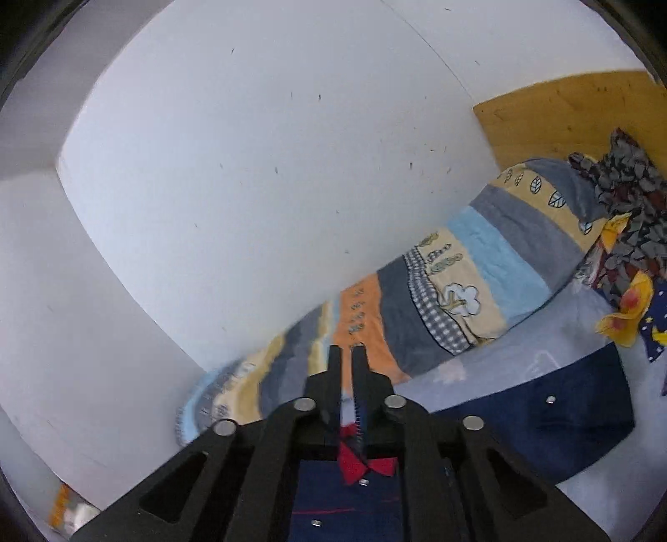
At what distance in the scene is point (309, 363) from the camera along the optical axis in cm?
70.2

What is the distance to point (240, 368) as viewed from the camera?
1001 mm

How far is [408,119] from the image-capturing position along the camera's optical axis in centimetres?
81.8

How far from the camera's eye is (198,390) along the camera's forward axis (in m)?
0.985

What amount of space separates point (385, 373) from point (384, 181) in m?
0.701

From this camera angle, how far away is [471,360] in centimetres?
50.0

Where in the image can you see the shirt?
[563,409]

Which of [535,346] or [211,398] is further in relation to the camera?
[211,398]

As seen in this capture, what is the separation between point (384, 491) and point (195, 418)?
32.44 inches

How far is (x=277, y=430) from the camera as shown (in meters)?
0.065

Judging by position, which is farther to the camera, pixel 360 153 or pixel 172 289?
pixel 172 289

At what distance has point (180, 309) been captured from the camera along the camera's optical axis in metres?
1.129

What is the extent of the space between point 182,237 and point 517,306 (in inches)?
47.89

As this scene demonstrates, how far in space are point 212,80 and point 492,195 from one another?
1116mm

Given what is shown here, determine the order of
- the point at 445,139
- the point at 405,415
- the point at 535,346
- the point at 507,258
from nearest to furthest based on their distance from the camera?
the point at 405,415 → the point at 535,346 → the point at 507,258 → the point at 445,139

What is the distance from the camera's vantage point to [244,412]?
0.740 metres

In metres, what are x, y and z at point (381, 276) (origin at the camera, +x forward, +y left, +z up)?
(0.927, -0.160, 0.024)

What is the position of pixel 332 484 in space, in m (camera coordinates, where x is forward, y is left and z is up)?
(0.432, 0.012, -0.439)
